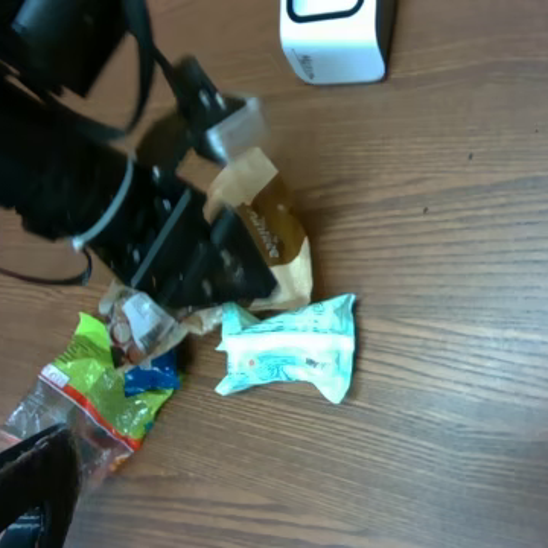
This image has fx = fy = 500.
Which side of the fingers is the teal packet at x=291, y=349 on, and how far over?
A: 0.8 in to the left
B: 0.8 in to the right
A: 0.8 in to the left
depth from camera for the teal packet at x=291, y=349
A: 28.7 in
B: 15.9 in
C: 51.6 in
B: 15.9 in
Estimate the distance between the fingertips and the white scanner at x=335, y=38.
A: 29.9 in
B: 7.9 in
C: 15.4 in
D: 4.1 in
C: 15.4 in
Under 9.3 in from my fingertips to the green packet at x=93, y=387?
A: Yes
B: No
B: No
